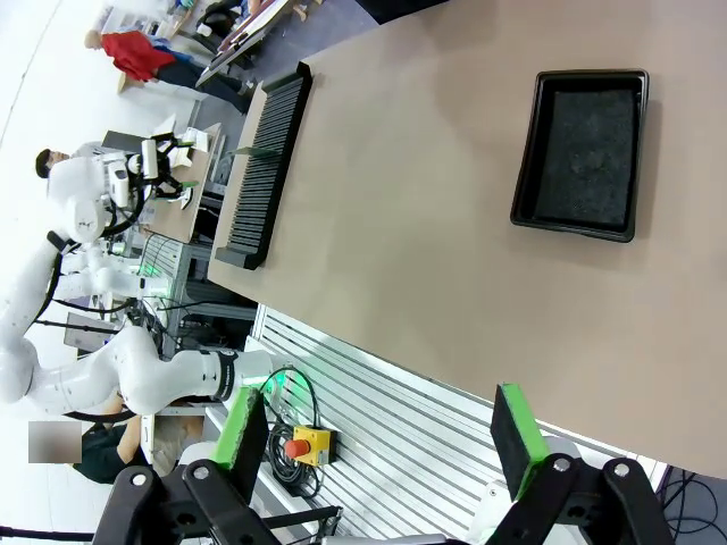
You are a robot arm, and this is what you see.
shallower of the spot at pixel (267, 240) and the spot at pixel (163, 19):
spot at pixel (267, 240)
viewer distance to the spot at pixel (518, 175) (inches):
17.8
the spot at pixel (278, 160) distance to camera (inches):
33.4
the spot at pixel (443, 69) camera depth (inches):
22.2
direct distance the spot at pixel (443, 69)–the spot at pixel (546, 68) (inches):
7.1
